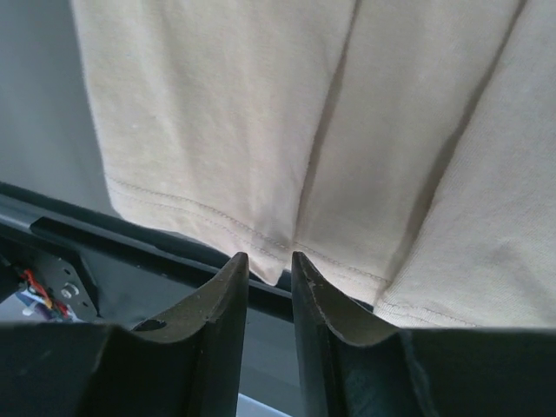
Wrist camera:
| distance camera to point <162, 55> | 12.2 centimetres. |
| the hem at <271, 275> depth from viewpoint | 16.6 centimetres. |
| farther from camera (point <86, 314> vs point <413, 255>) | Point <86, 314>. |
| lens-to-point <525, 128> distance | 9.0 centimetres. |
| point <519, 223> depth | 10.7 centimetres. |
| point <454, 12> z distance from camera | 8.2 centimetres. |
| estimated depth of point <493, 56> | 8.5 centimetres. |
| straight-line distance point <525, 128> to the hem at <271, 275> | 11.6 centimetres. |
